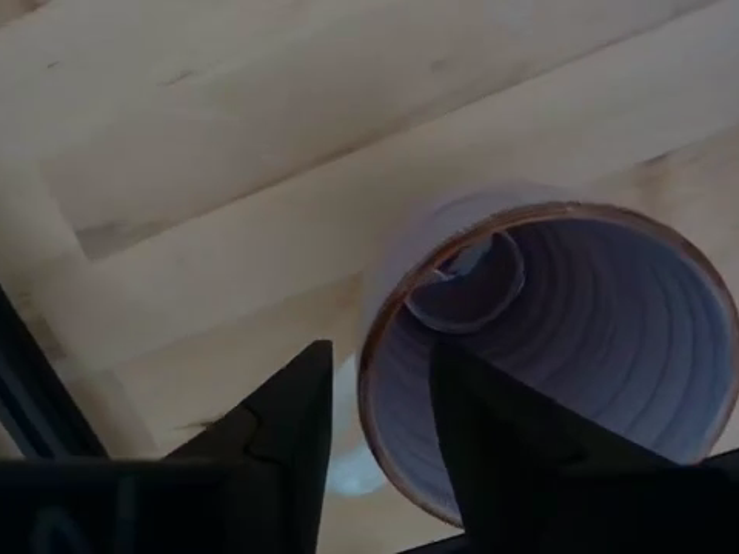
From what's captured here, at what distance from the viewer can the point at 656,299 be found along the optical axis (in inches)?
5.12

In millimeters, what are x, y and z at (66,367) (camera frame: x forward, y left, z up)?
(230, 146, -43)

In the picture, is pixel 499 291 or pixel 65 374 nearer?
pixel 499 291

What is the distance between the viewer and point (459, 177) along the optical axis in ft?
0.699

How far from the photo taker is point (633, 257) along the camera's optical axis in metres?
0.134

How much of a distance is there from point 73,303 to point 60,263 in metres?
0.019

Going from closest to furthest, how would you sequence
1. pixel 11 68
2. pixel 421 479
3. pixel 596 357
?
1. pixel 421 479
2. pixel 596 357
3. pixel 11 68

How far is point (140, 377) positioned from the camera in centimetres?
23.4

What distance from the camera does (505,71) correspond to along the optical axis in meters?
0.201

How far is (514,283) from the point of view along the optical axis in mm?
203

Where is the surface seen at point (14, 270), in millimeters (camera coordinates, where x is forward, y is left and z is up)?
(214, 160, 3)

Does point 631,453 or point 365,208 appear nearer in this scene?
point 631,453

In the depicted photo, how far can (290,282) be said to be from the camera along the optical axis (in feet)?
0.731

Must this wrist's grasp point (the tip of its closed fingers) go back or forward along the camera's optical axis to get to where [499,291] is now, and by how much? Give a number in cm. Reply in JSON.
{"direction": "forward", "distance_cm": 9.6}

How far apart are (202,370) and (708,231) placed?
0.237 m

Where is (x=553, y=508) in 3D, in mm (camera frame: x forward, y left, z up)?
(59, -21, -27)

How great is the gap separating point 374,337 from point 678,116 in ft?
0.592

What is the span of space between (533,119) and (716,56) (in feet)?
0.237

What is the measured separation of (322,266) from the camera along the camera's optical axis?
0.727ft

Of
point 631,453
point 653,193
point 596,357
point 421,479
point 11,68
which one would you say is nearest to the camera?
point 631,453

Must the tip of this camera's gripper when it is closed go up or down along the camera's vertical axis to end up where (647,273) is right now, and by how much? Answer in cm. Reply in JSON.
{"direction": "up", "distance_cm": 2.1}

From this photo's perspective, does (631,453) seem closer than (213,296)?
Yes

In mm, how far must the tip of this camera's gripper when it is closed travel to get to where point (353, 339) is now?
124

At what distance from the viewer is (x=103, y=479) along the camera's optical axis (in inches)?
1.30

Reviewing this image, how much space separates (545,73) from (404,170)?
67mm

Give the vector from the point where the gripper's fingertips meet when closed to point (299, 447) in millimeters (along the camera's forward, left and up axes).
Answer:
(-46, 12, -2)

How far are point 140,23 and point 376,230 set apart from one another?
123mm
